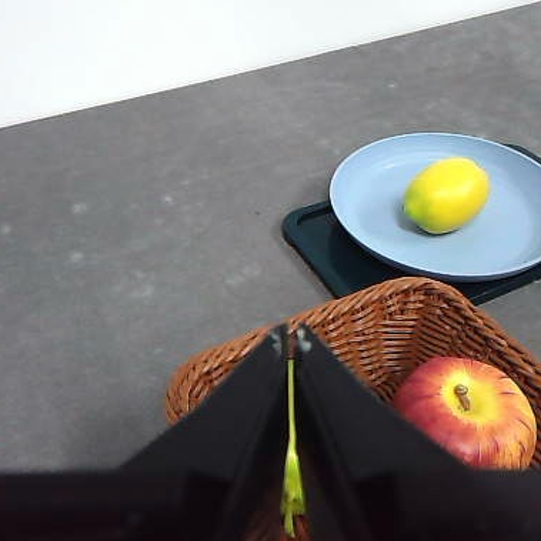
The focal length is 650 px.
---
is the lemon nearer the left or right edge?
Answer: Right.
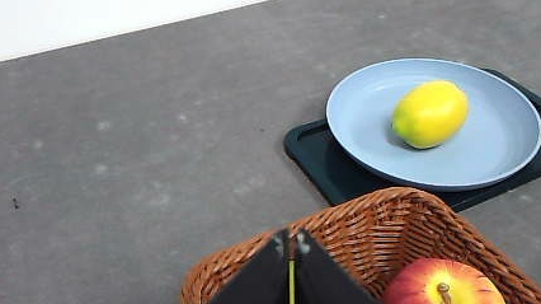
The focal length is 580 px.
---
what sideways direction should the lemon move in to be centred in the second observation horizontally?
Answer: Left.
